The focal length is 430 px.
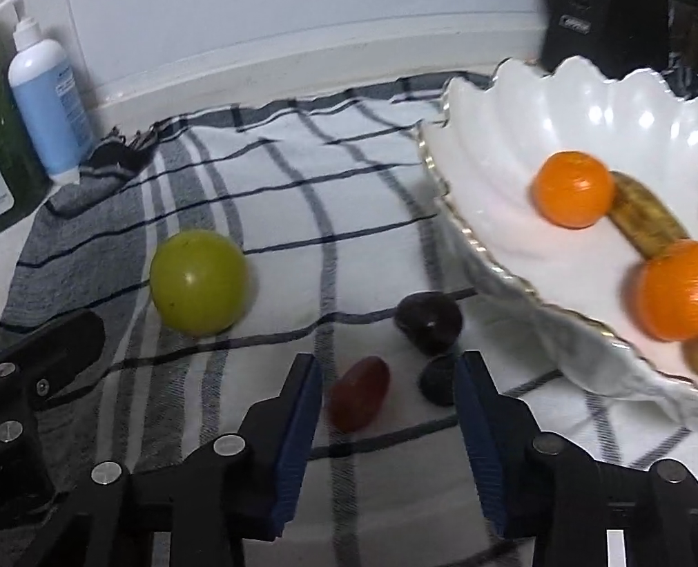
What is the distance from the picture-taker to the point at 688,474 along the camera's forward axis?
0.058 m

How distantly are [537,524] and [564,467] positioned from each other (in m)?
0.012

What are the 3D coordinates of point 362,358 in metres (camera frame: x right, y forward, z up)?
(0.006, 0.184, -0.033)

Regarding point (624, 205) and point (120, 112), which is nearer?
point (624, 205)

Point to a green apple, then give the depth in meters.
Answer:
[198, 283], 0.176 meters

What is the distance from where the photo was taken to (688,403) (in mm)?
92

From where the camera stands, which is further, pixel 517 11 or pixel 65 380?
pixel 517 11

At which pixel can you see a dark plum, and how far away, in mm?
(429, 321), 172 mm

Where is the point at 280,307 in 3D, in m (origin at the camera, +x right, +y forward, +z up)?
(-0.034, 0.208, -0.012)

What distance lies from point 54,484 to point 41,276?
154mm

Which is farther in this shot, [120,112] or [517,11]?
[517,11]

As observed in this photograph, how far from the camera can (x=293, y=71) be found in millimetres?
382

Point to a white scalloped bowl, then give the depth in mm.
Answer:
(491, 137), 233 mm

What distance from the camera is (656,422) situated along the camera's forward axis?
14.0 cm

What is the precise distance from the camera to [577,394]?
158 millimetres

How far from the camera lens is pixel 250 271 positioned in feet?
0.749

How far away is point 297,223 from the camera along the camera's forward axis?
9.96 inches

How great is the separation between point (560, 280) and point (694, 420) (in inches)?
4.00

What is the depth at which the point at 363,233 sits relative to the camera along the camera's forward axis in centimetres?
24.0

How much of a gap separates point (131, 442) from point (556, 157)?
25.5cm
